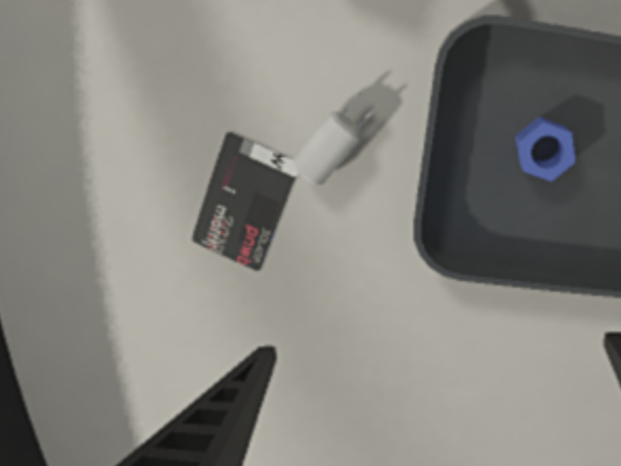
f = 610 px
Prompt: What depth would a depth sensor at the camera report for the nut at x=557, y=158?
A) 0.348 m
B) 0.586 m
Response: A

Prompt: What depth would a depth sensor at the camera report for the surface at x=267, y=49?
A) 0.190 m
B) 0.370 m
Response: B

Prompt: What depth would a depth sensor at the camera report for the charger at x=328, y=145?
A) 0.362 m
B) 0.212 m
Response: A

